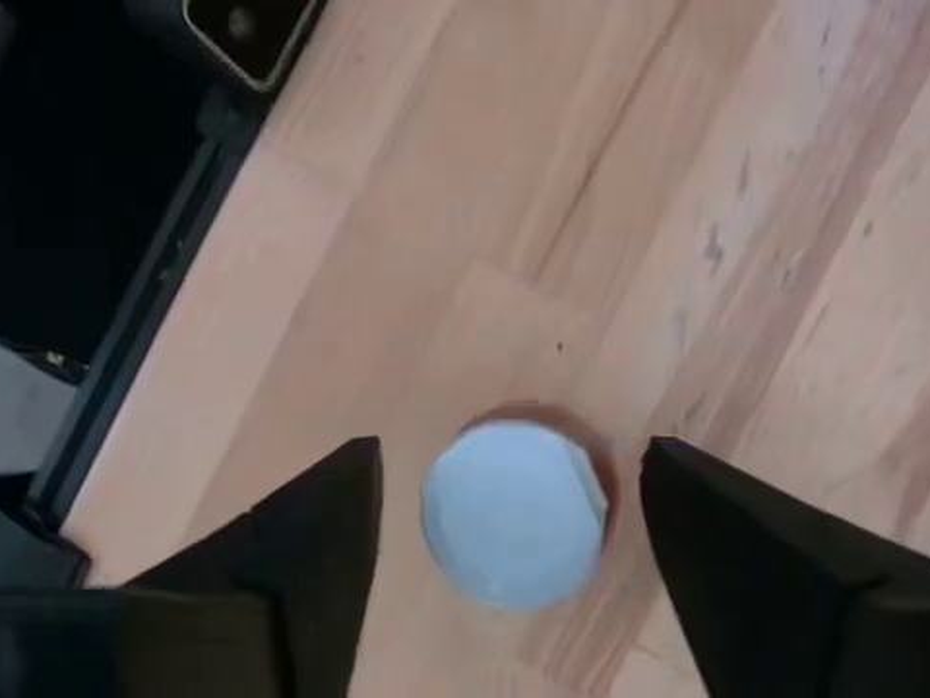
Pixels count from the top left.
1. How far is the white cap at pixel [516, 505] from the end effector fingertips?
Around 1.9 centimetres
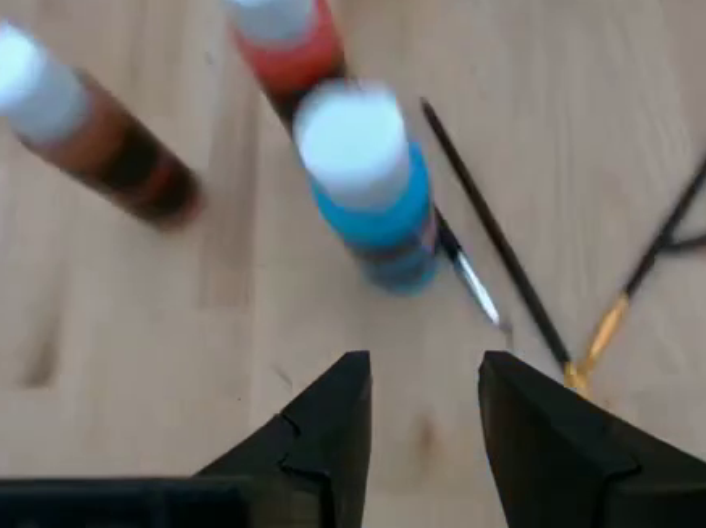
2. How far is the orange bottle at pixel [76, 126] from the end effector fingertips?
Around 14.5 centimetres
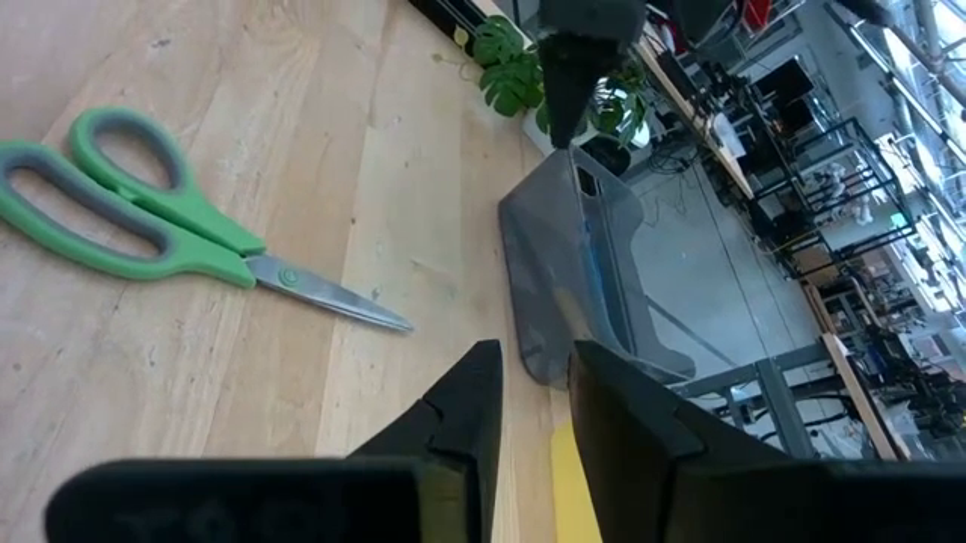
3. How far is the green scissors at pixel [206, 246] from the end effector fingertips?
Around 17.9 centimetres
